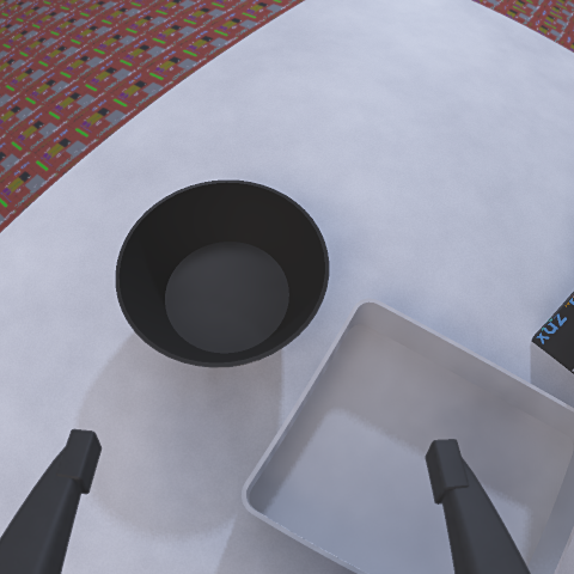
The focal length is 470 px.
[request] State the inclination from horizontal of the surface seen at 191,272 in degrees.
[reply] 0
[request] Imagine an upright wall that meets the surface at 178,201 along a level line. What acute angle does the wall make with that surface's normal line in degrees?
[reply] 71
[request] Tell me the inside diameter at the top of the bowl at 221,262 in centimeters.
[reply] 7.7
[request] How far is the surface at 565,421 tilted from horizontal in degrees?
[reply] 90
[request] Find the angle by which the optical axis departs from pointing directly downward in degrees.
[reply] 28
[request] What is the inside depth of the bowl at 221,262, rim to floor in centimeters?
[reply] 2.6
